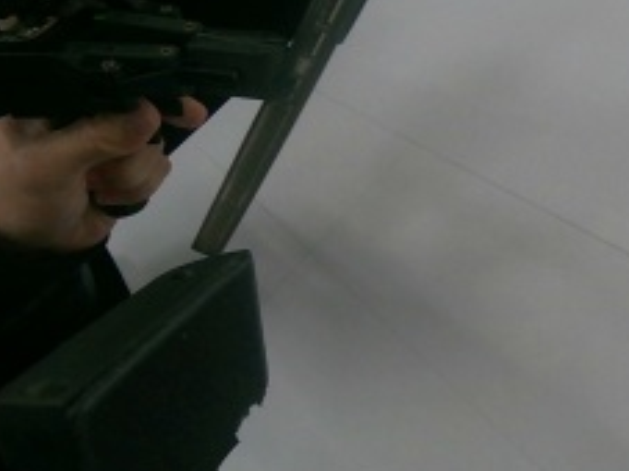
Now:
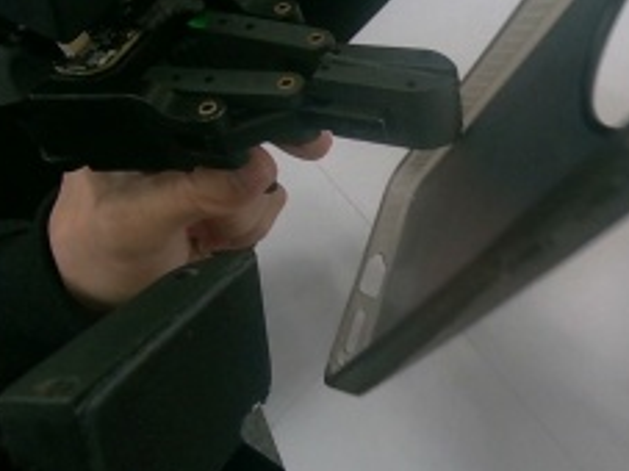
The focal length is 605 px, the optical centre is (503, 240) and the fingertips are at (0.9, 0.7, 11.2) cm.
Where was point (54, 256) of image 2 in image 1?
out of view
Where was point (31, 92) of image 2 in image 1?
out of view
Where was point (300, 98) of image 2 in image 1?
[178, 61]
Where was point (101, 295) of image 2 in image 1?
[10, 230]
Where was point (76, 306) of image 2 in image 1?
out of view
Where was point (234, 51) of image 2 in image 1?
[128, 32]
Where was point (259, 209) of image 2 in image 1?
[147, 165]
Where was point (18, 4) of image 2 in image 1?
out of view
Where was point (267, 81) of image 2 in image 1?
[153, 50]
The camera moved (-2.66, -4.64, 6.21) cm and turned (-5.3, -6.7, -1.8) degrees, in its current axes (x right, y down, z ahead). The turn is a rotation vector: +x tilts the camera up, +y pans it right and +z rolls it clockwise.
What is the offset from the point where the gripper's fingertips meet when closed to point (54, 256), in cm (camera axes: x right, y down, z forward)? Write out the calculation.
Match in image 1: out of view, so can't triangulate
Estimated depth ≈ 21.9 cm
Right of the camera ≈ -16.5 cm
Down from the camera ≈ 0.6 cm
From the fingertips = (right, down, depth) - fingertips = (-16.5, 0.6, 21.9) - (0.9, 0.7, 11.2) = (-17.4, -0.1, 10.7) cm
Would the fingertips close on that exact spot? no
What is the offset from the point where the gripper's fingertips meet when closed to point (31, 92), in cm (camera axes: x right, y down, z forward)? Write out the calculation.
Match in image 1: out of view, so can't triangulate
Estimated depth ≈ 16.2 cm
Right of the camera ≈ -12.8 cm
Down from the camera ≈ -4.0 cm
From the fingertips = (right, down, depth) - fingertips = (-12.8, -4.0, 16.2) - (0.9, 0.7, 11.2) = (-13.7, -4.7, 5.0) cm
Would the fingertips close on that exact spot? no
